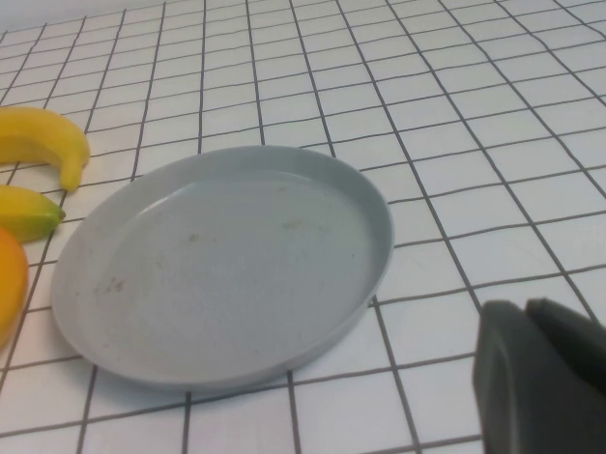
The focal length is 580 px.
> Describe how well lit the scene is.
The scene is brightly and fairly evenly lit, with only soft shadows.
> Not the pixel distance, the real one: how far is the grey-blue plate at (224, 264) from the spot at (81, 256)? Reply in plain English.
As the crow flies, the grey-blue plate at (224, 264) to the spot at (81, 256) is 8.7 centimeters.
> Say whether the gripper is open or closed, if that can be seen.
Can't tell from this view
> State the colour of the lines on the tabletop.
The lines on the tabletop are dark, close to black.
